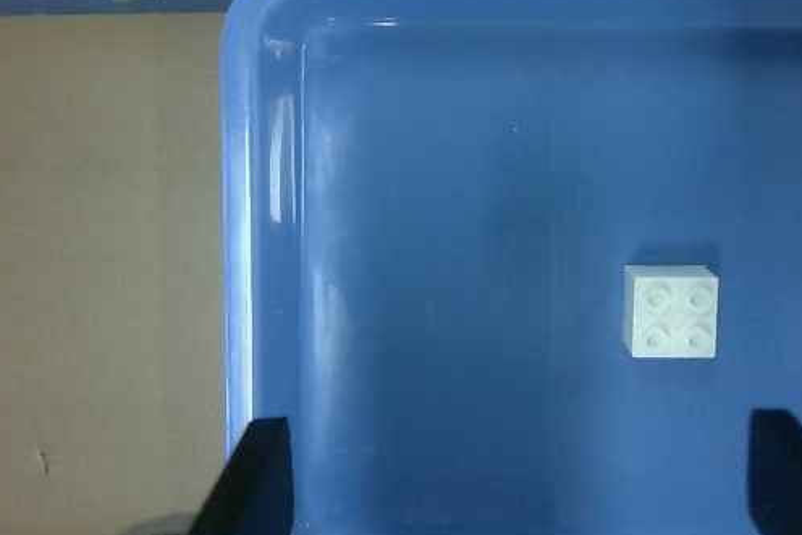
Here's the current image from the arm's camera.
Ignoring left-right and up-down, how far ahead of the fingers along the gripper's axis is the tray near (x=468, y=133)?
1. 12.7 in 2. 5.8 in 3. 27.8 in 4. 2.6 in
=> 2
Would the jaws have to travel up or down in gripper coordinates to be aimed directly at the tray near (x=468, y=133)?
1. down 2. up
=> 2
